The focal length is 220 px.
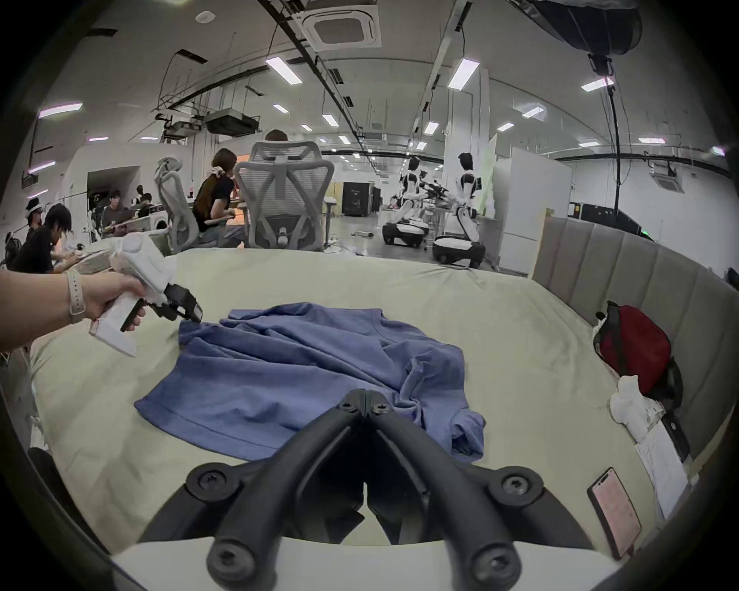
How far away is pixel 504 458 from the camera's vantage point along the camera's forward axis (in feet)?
0.64

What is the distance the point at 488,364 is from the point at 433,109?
276.29 inches

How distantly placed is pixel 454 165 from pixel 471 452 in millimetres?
5988

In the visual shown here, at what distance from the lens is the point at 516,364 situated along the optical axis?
362 millimetres

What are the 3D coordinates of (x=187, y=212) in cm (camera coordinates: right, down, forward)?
(-127.3, -58.2, 111.3)

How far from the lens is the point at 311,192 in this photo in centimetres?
102.5

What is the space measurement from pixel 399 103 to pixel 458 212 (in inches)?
205.92

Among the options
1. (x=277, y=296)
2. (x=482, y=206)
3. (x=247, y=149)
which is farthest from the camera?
(x=247, y=149)

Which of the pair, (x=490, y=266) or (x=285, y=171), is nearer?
(x=285, y=171)

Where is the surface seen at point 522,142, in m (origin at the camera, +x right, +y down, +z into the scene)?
(4.414, -4.419, 4.255)

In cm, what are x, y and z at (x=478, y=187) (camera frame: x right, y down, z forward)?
(140.0, -139.7, 236.6)

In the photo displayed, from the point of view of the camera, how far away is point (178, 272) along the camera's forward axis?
68.9cm

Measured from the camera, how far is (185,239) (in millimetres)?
1193

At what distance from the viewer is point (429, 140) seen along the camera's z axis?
557.0 centimetres

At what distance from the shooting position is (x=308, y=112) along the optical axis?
5.02 meters

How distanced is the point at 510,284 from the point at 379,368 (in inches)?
30.12

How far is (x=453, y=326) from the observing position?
0.49 meters

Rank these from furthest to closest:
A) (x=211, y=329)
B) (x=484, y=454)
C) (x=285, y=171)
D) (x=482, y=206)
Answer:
(x=482, y=206)
(x=285, y=171)
(x=211, y=329)
(x=484, y=454)

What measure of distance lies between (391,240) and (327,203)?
2377 mm

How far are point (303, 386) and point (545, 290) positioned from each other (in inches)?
39.97

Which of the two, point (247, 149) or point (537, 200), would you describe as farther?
point (247, 149)

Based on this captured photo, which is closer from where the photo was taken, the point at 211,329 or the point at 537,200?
the point at 211,329

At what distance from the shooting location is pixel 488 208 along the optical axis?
2873 mm
